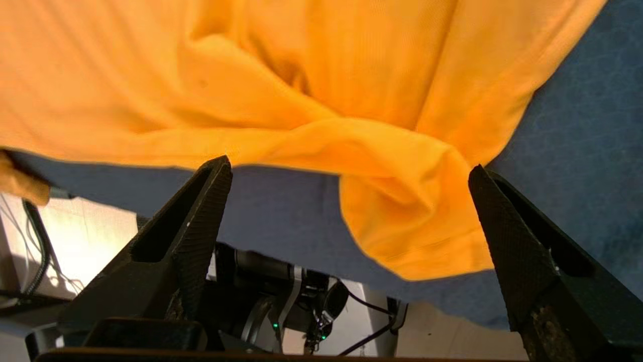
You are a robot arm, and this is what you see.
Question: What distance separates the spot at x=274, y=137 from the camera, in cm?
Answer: 15.8 centimetres

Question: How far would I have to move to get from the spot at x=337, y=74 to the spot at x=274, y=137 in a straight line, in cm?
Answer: 4.2 centimetres

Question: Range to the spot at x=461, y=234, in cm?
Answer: 15.4 centimetres

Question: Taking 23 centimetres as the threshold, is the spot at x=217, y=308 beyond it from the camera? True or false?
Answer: true

